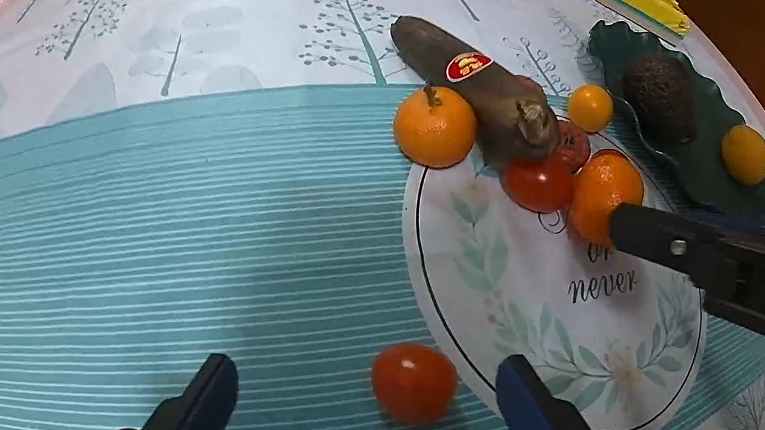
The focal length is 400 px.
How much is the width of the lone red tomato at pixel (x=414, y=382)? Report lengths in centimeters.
Around 3.0 centimeters across.
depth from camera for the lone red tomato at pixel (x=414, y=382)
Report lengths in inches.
Somewhere near 4.9 inches.
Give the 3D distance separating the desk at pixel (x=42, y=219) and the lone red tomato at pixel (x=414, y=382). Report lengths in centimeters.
Close to 19.3 centimeters.
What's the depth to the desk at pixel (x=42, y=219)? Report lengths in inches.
Roughly 6.1 inches.
